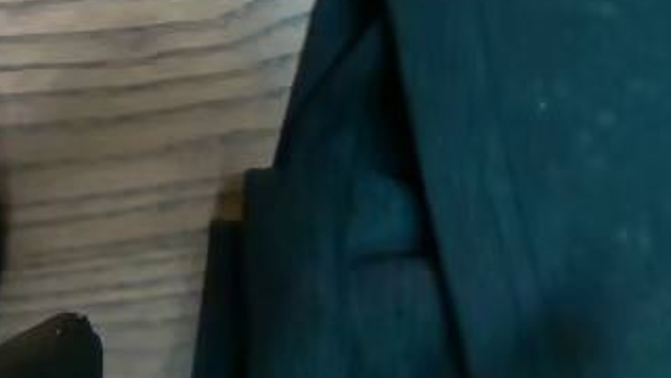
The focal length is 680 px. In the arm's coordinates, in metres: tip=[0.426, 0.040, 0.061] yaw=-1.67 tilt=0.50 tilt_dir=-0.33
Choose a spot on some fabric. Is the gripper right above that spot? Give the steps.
Fabric: pixel (638, 156)
Spot straight below the gripper: (396, 286)
Gap right in the image ≈ 0.051 m
Gap up in the image ≈ 0.026 m
Image right, in the arm's axes = (cos(yaw), sin(yaw)) = (cos(-1.67), sin(-1.67)) = (-0.099, -0.995)
Image up, in the arm's axes = (-sin(yaw), cos(yaw)) = (0.995, -0.099)
Move = gap right × image right + gap up × image up = 0.051 × (-0.099, -0.995) + 0.026 × (0.995, -0.099) = (0.021, -0.053) m
New position = tip + move = (0.426, 0.040) + (0.021, -0.053) = (0.447, -0.013) m
Length of the move = √(0.021² + (-0.053)²) = 0.057 m
Lined up (within 0.02 m)? 0.057 ≥ 0.02, so no
